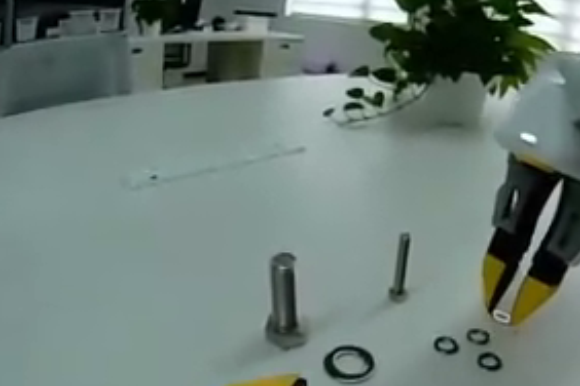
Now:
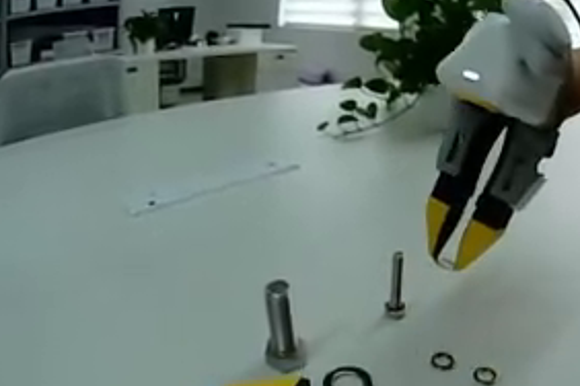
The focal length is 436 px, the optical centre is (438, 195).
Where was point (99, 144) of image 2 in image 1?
[102, 119]
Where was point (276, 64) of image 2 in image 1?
[281, 53]
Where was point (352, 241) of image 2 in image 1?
[356, 224]
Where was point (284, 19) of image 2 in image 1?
[292, 9]
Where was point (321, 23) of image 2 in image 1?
[329, 14]
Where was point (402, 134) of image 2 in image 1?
[407, 124]
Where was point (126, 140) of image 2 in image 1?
[130, 116]
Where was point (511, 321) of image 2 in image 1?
hidden
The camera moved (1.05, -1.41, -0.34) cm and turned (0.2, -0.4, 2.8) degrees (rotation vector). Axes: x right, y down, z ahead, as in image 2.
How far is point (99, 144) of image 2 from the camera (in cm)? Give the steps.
Match in image 1: (102, 119)
Lens distortion: too large to triangulate
Depth by eye ≈ 67.7 cm
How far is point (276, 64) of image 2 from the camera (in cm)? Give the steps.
Match in image 1: (281, 53)
Lens distortion: too large to triangulate
Depth by eye ≈ 282.5 cm
